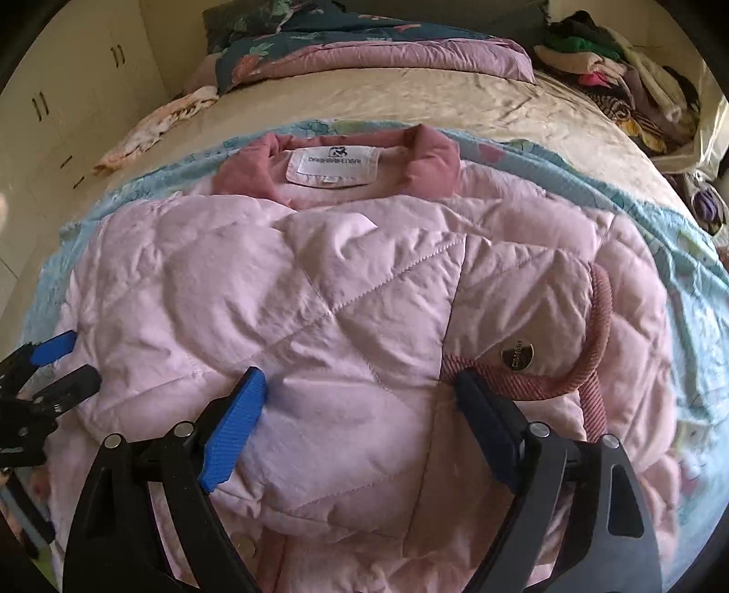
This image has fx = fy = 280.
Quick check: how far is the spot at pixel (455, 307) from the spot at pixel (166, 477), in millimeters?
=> 114 mm
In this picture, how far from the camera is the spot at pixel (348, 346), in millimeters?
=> 102 mm
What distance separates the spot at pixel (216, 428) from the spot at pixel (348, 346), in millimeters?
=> 55 mm
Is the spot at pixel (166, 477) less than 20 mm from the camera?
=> no
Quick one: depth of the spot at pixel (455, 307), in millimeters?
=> 108 mm
